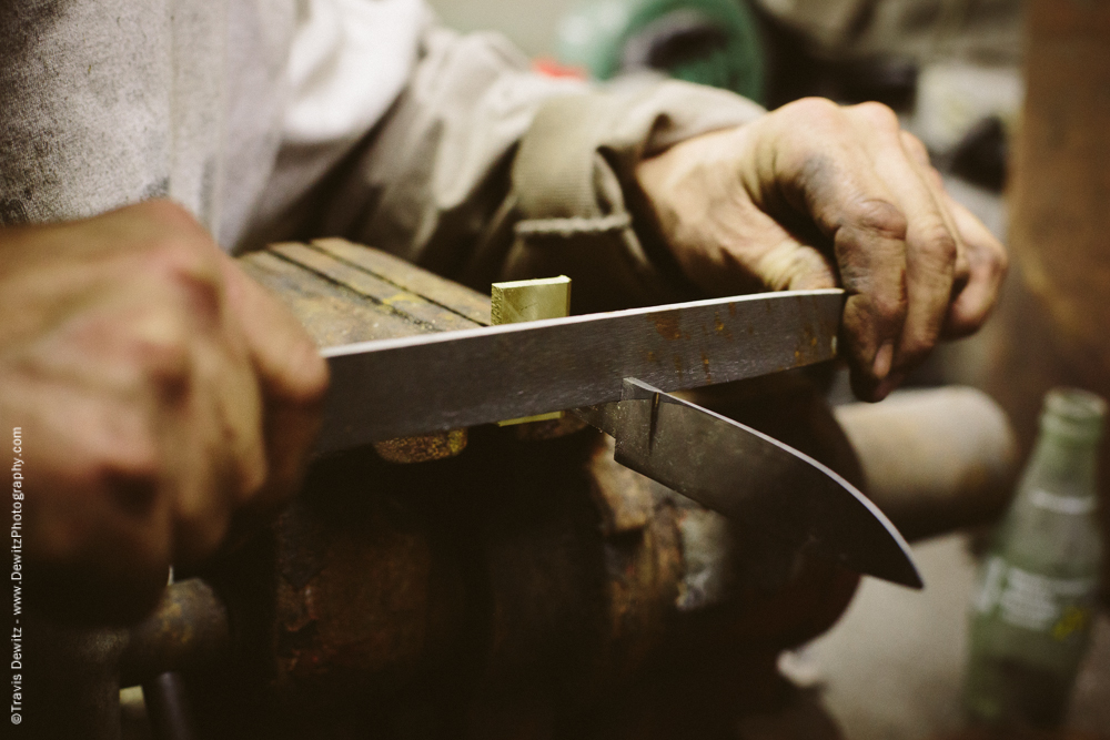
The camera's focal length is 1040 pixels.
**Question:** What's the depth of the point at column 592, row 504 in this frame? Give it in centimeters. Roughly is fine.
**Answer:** It's 29cm away.

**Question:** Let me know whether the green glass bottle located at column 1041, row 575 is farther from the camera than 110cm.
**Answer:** no

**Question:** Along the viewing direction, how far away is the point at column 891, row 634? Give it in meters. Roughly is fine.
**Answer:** I'd estimate 0.67m.

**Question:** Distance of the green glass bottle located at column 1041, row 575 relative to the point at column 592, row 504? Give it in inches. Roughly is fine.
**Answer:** About 15in, straight-line.

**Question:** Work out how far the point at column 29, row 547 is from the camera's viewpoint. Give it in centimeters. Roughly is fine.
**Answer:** Close to 18cm.

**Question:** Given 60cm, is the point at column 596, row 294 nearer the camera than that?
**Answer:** yes

